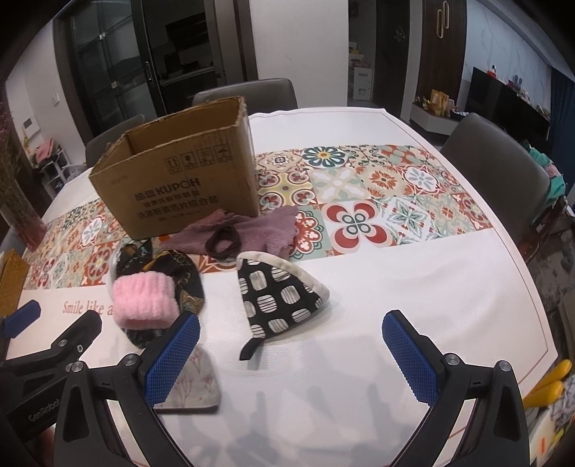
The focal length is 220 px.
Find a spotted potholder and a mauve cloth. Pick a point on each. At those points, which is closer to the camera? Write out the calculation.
Spotted potholder: at (280, 295), depth ≈ 20.9 cm
Mauve cloth: at (256, 237), depth ≈ 29.3 cm
Compare the depths: 20.9 < 29.3
Closer to the camera: spotted potholder
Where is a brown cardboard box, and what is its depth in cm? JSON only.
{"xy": [186, 164], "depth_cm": 23.1}
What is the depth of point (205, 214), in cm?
30.2
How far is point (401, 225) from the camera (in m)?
0.309
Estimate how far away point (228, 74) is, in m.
1.219
